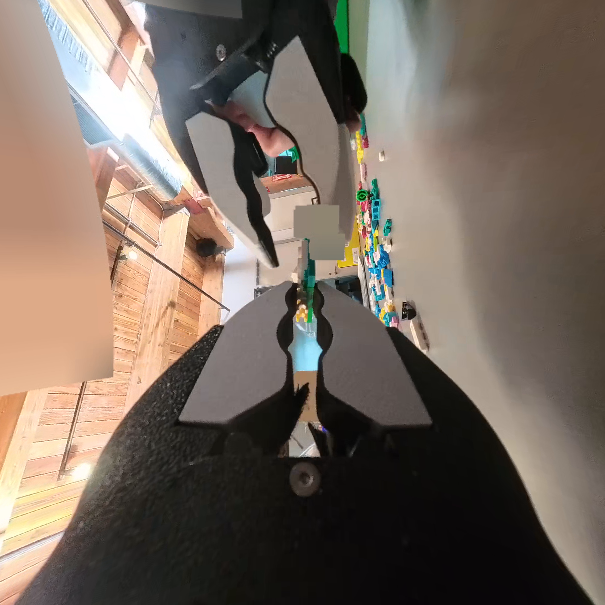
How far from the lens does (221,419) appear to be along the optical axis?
6.4 centimetres

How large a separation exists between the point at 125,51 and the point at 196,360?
5.433 metres

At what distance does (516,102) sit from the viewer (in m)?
0.062

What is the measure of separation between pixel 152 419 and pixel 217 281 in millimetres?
5072

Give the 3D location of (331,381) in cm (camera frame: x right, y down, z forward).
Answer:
(0.8, 2.3, 7.4)

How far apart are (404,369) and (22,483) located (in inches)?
129.10

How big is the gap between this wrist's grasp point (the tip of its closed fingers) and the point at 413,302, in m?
0.086

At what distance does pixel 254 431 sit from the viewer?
68 mm

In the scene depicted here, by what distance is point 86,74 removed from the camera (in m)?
2.025

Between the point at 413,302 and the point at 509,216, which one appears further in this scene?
the point at 413,302

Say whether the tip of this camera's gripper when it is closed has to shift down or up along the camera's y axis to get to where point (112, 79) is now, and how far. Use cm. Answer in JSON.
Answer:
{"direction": "up", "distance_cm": 278.9}

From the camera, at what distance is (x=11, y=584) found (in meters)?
1.877

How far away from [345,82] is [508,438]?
17.6 centimetres

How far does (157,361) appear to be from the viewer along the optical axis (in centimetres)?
312.0

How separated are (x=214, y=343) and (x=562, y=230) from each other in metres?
0.095

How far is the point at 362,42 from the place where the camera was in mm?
263

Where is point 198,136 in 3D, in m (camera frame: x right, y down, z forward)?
(-0.058, -0.092, 0.141)

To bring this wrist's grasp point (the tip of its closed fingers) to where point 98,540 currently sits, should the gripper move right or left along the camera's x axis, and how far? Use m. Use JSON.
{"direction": "left", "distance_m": 0.035}

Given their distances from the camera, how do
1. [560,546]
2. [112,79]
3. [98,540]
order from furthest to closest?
[112,79]
[560,546]
[98,540]

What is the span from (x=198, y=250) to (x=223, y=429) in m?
5.085

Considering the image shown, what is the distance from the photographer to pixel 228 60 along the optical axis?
4.80 inches

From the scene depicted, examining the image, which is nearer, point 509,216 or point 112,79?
point 509,216

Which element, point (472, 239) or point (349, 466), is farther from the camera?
point (472, 239)

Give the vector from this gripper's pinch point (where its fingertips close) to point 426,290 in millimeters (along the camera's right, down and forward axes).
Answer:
(72, 2, 5)

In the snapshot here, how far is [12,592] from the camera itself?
187.7cm

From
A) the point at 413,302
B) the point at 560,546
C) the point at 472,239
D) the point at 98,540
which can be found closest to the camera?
the point at 98,540

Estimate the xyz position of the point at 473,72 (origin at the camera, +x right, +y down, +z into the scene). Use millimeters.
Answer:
(52, -70, 78)
